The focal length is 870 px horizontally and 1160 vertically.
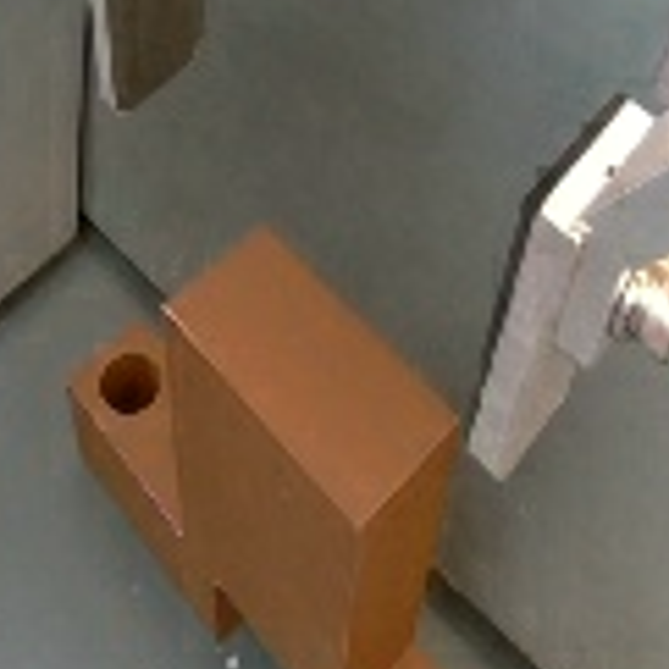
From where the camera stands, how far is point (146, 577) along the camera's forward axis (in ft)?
0.876

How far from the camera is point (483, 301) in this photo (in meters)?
0.263

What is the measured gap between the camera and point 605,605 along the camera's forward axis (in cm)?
24.2

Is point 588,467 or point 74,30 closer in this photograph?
point 588,467

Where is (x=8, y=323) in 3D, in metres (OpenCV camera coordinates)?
(-0.123, -0.003, 0.317)

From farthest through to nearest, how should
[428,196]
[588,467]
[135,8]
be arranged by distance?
[428,196] > [588,467] > [135,8]

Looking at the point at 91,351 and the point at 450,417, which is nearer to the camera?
the point at 450,417

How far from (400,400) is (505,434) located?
0.049m

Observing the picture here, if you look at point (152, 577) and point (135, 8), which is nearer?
point (135, 8)

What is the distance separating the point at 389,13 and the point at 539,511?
0.408 feet

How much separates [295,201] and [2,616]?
138mm

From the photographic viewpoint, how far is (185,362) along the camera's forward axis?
0.631 ft

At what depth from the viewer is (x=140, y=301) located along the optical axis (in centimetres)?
32.7

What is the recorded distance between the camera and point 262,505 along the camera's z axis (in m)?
0.191

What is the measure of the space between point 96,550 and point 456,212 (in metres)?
0.138

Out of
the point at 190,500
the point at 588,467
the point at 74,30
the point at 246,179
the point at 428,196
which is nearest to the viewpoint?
the point at 190,500

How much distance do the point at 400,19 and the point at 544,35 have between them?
0.046 m

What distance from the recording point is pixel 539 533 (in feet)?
0.824

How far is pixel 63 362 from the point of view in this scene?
12.20 inches

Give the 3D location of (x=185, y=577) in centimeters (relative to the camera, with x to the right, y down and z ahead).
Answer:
(-4.5, 5.5, 25.5)

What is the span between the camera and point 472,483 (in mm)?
259

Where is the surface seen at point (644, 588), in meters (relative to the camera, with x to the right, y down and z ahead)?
(0.083, 0.052, 0.239)

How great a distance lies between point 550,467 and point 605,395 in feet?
0.070
